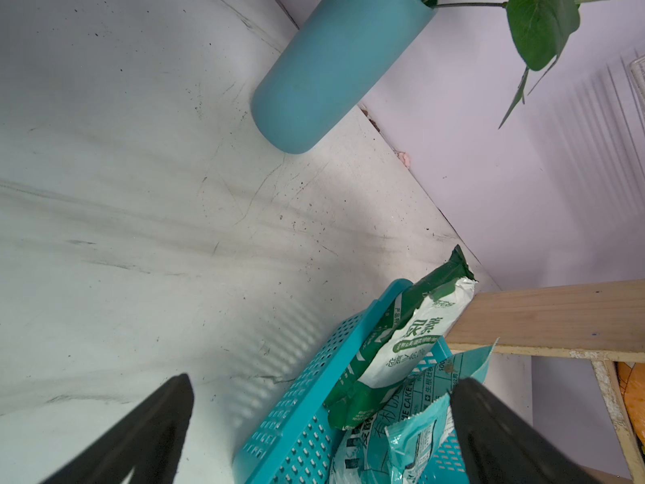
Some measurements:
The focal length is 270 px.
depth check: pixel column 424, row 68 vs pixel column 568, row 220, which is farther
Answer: pixel column 568, row 220
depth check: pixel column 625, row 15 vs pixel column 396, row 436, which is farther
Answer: pixel column 625, row 15
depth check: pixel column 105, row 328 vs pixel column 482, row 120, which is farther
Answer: pixel column 482, row 120
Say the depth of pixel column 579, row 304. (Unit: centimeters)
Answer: 43.9
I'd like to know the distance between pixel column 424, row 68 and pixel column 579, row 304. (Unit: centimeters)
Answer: 43.5
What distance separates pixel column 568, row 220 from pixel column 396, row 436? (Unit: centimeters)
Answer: 54.2
